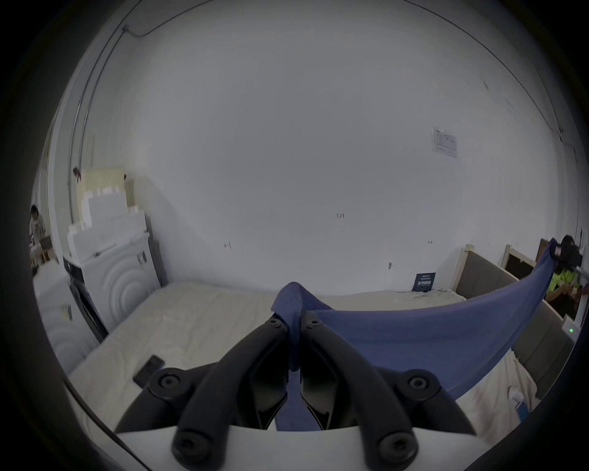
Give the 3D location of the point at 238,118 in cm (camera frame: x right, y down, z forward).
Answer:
(-30.7, -64.3, 77.9)

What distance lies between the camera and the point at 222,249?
1010mm

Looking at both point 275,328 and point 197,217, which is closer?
point 275,328

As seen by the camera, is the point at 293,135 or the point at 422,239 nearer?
the point at 293,135

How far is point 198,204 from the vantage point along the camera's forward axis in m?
0.944

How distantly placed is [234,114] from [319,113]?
46.4 cm

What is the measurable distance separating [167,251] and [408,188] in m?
1.648

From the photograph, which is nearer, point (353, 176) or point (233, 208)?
point (353, 176)

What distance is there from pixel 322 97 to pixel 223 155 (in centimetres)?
62.5

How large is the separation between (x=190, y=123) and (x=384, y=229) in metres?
1.318

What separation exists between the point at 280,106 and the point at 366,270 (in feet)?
3.404

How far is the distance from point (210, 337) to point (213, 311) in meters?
0.182

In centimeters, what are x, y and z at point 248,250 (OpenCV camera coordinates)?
(-27.0, 8.4, 99.2)

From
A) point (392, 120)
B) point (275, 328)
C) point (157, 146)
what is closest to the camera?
point (275, 328)

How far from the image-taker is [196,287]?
971mm

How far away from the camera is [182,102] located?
0.746 meters

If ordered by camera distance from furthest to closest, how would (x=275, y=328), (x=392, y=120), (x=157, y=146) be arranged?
1. (x=157, y=146)
2. (x=392, y=120)
3. (x=275, y=328)

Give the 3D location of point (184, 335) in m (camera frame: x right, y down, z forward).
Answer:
(-0.491, 0.443, 0.592)

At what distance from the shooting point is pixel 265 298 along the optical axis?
3.104 feet

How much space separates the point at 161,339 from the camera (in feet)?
1.735

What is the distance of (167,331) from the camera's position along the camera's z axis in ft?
1.921

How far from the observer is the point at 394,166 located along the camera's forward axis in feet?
2.574

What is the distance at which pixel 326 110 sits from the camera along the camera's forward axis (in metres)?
0.735
